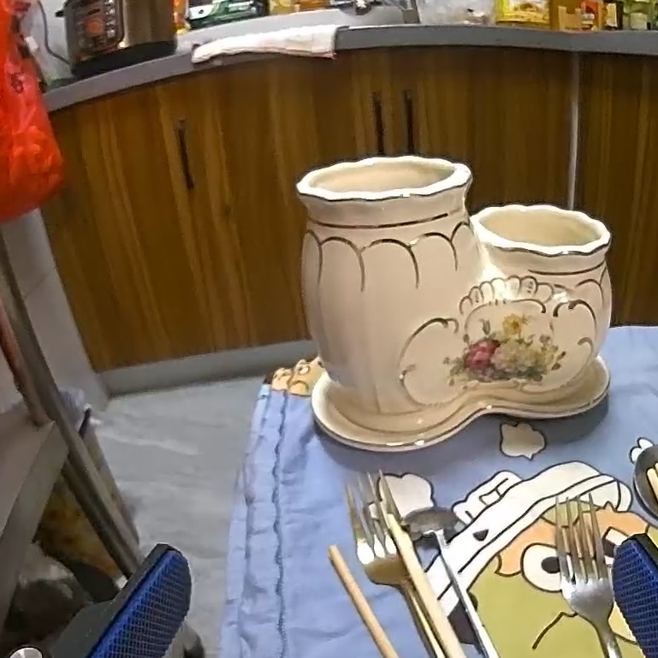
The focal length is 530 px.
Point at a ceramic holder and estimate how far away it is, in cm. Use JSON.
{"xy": [455, 297], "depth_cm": 24.4}
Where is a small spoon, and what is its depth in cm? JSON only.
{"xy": [489, 656], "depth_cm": 19.9}
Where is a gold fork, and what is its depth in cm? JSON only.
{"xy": [382, 562], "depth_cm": 24.2}
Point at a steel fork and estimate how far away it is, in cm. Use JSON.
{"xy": [601, 605], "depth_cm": 21.6}
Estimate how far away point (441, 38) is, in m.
0.864
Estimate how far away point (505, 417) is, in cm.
32.8
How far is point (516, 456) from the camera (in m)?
0.302
